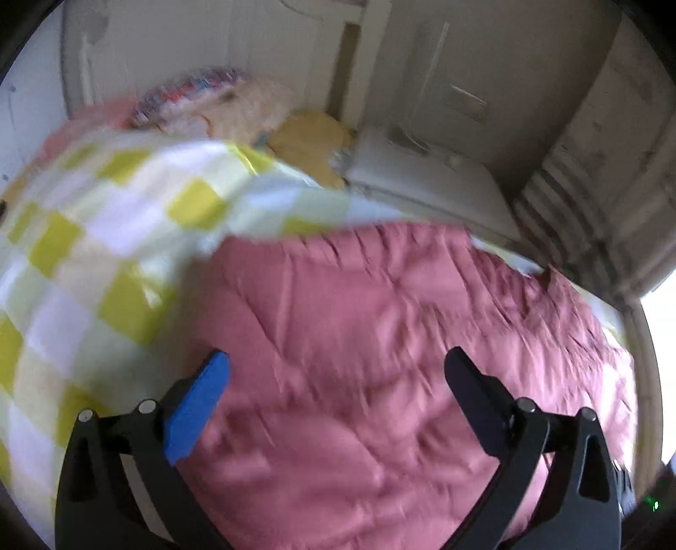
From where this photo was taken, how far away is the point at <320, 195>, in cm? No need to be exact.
29 cm
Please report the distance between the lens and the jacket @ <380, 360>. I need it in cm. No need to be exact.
17 cm
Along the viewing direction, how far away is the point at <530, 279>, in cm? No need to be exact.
26 cm
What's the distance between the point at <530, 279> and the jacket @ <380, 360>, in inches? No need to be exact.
9 in
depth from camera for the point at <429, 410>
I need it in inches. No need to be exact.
6 in
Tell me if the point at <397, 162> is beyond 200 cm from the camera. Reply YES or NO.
NO
